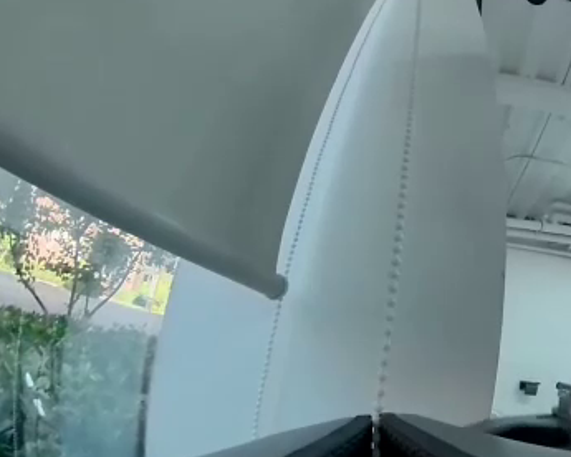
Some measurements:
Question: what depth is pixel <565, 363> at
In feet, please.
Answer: roughly 3.7 feet

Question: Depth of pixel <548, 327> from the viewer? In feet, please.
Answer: roughly 4.5 feet

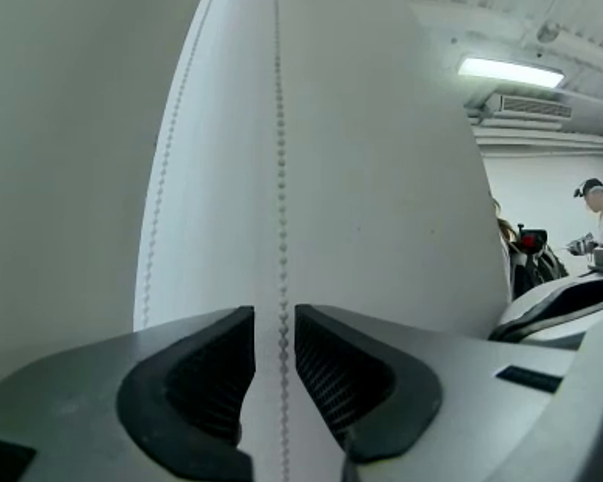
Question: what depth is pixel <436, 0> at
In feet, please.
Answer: roughly 3.1 feet

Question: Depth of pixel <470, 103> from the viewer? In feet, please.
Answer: roughly 6.7 feet

